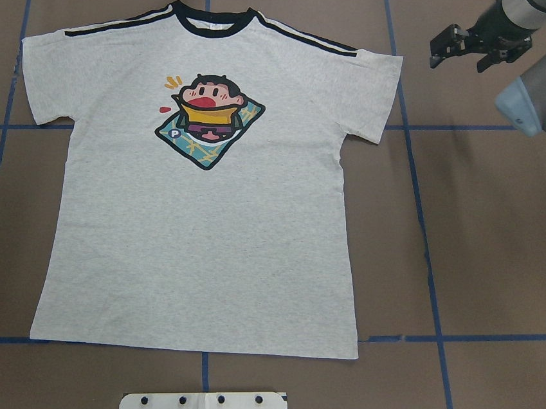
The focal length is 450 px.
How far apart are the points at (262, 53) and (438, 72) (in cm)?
37.2
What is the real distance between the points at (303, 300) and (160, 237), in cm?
27.7
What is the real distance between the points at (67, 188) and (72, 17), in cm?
40.1
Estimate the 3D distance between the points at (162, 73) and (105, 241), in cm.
36.6
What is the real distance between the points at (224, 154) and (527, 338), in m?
0.613
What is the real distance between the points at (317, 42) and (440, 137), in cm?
32.2
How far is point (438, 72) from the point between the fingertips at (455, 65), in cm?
12.3
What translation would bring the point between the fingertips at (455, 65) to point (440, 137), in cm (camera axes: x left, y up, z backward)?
-0.6, -12.6, -6.7
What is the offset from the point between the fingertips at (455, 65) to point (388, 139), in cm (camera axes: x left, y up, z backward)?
9.8, -13.0, -6.7
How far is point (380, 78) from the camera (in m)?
0.943
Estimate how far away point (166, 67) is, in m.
0.941
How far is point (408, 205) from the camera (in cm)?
85.2
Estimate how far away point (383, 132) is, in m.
0.898
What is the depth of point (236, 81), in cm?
93.7
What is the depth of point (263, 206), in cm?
83.8
